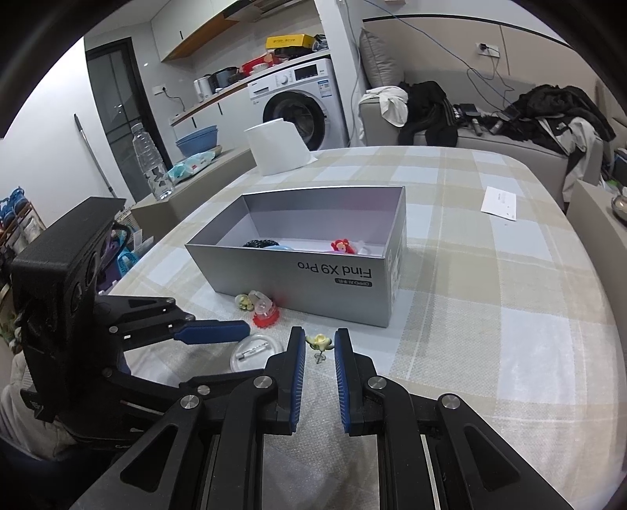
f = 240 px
The spot at <258, 187> sits 0.466 metres from the camera.
Seen from the camera, the spot at <204, 252> lies at a depth of 0.194 metres.
The spot at <334, 315> sits 0.179 metres from the camera.
Seen from the camera, of the spot at <247, 163> and the spot at <307, 134> the further one is the spot at <307, 134>.
